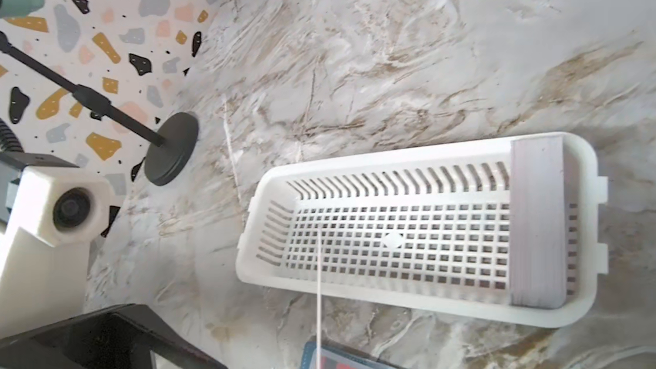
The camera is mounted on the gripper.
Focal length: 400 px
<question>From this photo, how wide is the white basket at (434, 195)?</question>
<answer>~105 millimeters.</answer>
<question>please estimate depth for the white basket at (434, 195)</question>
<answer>~307 millimeters.</answer>
